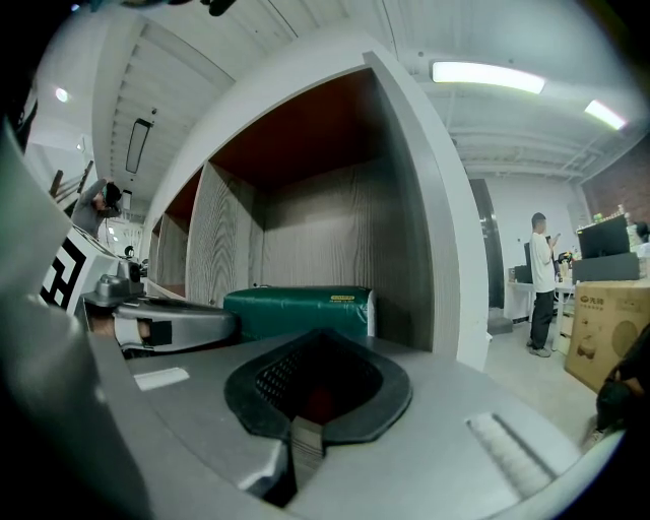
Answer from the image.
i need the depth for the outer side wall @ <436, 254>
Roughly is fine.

around 55mm

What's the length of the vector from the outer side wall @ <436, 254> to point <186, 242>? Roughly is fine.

around 567mm

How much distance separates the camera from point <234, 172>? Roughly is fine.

around 216mm

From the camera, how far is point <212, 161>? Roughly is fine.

around 183mm

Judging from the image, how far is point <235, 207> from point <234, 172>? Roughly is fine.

around 61mm

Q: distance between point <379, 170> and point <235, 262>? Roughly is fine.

around 264mm

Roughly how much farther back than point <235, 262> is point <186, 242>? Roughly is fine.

around 147mm

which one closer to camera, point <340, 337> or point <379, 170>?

point <340, 337>

